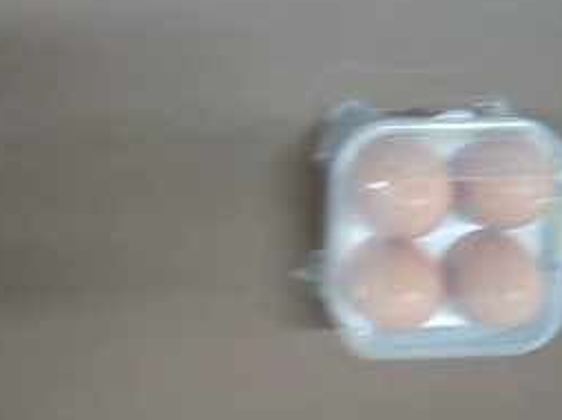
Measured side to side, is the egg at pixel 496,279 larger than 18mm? yes
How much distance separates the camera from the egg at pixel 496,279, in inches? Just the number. 14.4
